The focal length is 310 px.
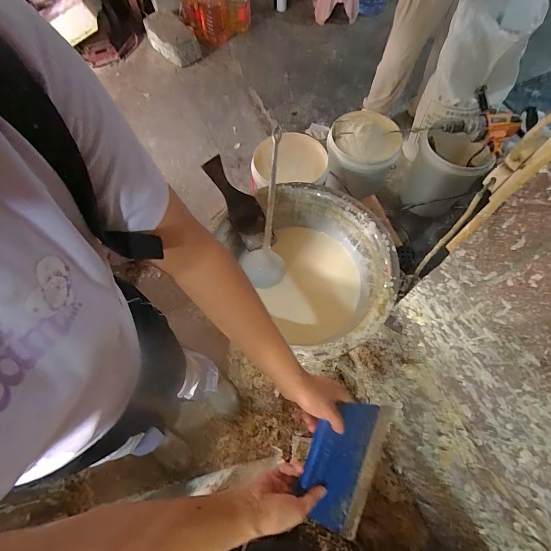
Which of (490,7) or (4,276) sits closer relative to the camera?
(4,276)

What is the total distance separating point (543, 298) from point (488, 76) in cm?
161.0

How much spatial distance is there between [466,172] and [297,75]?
3.938 ft

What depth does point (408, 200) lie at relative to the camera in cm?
148.2

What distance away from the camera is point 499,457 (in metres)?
0.489

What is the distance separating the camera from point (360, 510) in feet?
1.541

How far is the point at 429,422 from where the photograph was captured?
25.79 inches

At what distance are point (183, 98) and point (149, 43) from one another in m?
0.388

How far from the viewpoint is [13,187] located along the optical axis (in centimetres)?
17.6

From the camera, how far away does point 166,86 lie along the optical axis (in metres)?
1.901

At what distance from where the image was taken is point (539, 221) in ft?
0.987

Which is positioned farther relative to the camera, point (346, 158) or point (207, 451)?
point (346, 158)

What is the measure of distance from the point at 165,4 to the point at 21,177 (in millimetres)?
2325

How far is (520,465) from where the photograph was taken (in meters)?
0.450

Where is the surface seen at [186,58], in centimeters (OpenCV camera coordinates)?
(-53.5, -130.8, 186.7)

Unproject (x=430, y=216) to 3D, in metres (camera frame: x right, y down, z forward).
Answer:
(0.717, -0.273, 1.434)

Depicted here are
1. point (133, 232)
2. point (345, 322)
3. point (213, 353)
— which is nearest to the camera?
point (133, 232)

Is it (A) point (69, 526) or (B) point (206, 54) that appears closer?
(A) point (69, 526)

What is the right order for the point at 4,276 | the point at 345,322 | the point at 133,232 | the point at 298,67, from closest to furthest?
the point at 4,276 < the point at 133,232 < the point at 345,322 < the point at 298,67

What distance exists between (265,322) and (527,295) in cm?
29.7

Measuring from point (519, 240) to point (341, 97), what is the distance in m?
1.746

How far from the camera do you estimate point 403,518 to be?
0.926 m

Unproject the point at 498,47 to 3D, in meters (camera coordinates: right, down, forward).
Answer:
(0.900, -0.920, 1.250)
